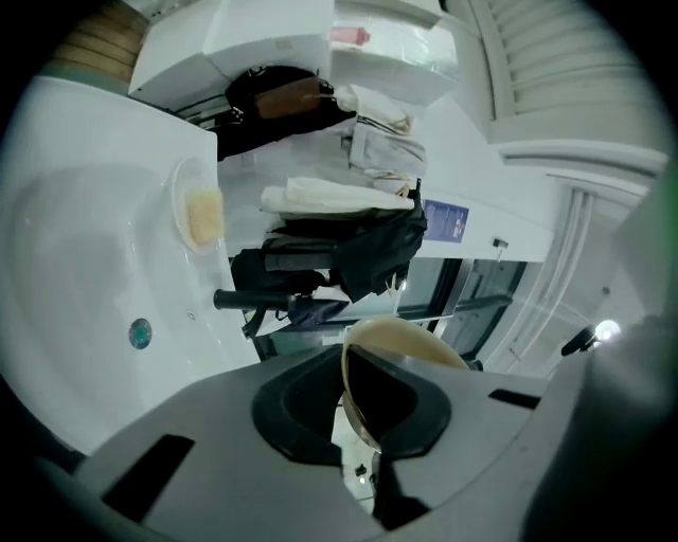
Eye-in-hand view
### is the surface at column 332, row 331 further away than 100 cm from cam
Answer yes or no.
yes

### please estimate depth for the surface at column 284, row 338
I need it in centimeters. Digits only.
186.7

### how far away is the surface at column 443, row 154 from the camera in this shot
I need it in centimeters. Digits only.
89.1

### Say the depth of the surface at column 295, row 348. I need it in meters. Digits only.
1.971

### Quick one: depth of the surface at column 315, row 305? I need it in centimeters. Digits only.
85.0

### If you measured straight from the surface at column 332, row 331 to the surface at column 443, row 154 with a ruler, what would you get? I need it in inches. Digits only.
81.4

